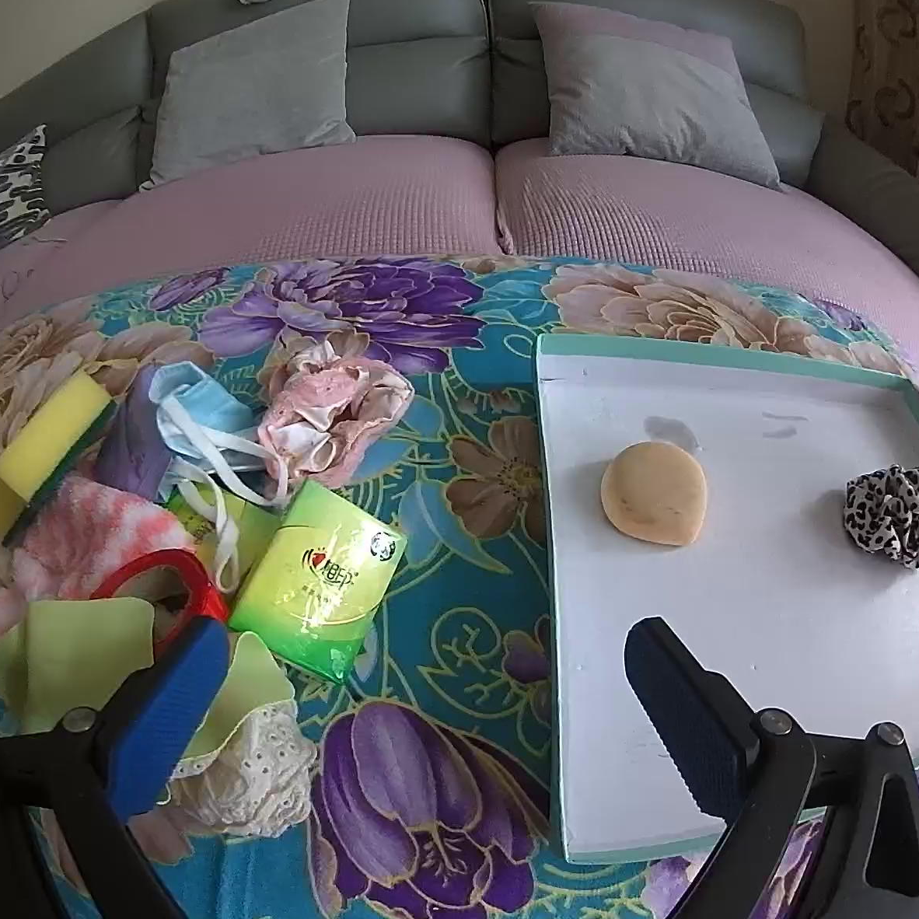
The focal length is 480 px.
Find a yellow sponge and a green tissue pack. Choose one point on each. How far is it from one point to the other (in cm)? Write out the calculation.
Yellow sponge: pixel (44, 447), depth ≈ 16.0 cm
Green tissue pack: pixel (317, 583), depth ≈ 15.8 cm
Offset in the image plane ≈ 13.7 cm
Depth offset = 16.0 - 15.8 = 0.2 cm
Straight-line distance = √(offset in the image plane² + depth offset²) = √(13.7² + 0.2²) = 13.7 cm
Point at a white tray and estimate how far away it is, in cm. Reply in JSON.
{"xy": [763, 630], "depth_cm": 15.5}
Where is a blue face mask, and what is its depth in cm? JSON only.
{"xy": [197, 413], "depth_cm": 18.3}
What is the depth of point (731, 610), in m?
0.16
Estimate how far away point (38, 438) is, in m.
0.16
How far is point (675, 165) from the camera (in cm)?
51.7
